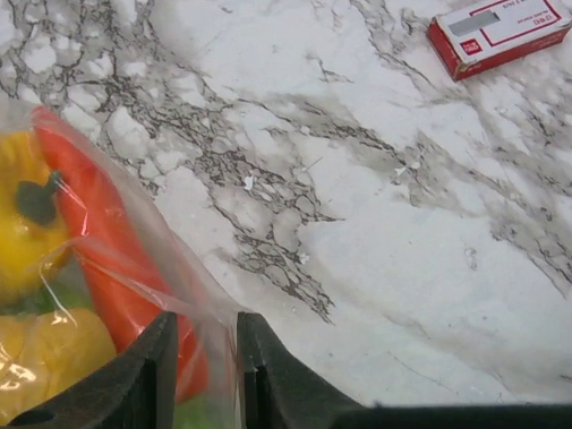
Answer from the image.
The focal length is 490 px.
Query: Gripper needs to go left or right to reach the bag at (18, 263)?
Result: left
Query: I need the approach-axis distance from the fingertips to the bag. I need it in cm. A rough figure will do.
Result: 4
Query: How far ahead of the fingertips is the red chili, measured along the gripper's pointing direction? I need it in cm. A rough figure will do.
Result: 4
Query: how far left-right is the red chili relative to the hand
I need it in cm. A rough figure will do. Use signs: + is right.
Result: -4
